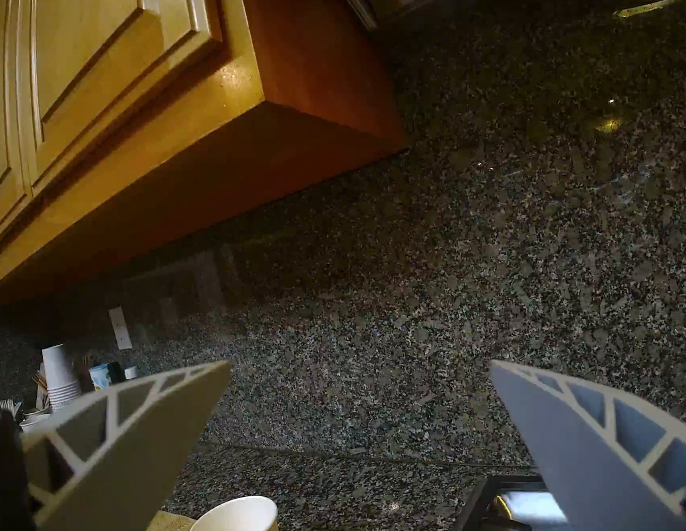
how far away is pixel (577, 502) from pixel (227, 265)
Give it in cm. They're about 72.0 cm apart.
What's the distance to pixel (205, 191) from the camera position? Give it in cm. Estimated at 48.7 cm.
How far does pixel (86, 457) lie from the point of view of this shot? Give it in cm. It's about 6.9 cm away.
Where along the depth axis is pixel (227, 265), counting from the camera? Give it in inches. It's roughly 28.9 in from the lens.
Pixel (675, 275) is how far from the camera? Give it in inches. Roughly 14.6 in.
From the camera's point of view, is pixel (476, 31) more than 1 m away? No.
